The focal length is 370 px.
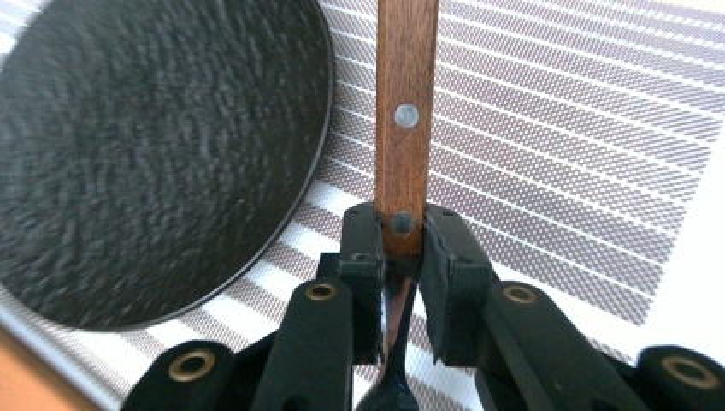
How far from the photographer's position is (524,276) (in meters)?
0.15

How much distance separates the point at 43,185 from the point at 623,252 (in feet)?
0.94

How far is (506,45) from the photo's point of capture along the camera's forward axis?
0.17 m

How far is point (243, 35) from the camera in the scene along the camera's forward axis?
0.641 feet

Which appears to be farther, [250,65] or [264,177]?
[250,65]

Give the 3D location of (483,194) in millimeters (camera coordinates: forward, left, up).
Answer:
(162, -53, 5)

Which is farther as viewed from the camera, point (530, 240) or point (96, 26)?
point (96, 26)

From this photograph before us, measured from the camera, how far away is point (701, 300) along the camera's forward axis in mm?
135

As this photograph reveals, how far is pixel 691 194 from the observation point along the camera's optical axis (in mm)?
143

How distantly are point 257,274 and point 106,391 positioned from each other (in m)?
0.09

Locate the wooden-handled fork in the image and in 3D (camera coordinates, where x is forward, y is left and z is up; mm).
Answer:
[404, 112], at (79, -9, 20)

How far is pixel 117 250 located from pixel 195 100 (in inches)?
3.42

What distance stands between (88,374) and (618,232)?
0.26 m

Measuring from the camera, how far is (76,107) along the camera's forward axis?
216 millimetres

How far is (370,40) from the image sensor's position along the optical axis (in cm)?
19.2

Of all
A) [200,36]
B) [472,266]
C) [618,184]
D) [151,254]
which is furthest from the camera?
[200,36]

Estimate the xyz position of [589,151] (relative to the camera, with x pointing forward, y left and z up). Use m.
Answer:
(0.155, -0.096, 0.023)

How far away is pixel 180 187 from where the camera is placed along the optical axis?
187 mm
